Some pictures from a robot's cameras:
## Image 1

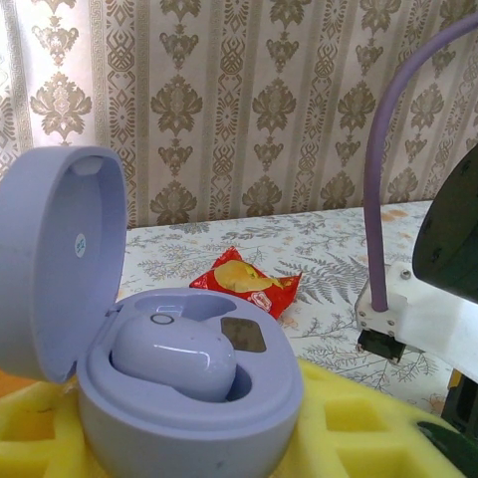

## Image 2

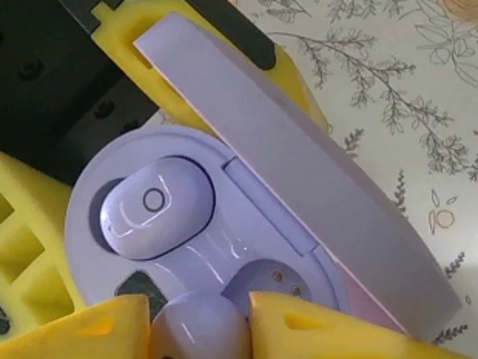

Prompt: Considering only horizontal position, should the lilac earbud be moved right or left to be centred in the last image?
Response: right

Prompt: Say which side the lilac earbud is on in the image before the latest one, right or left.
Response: left

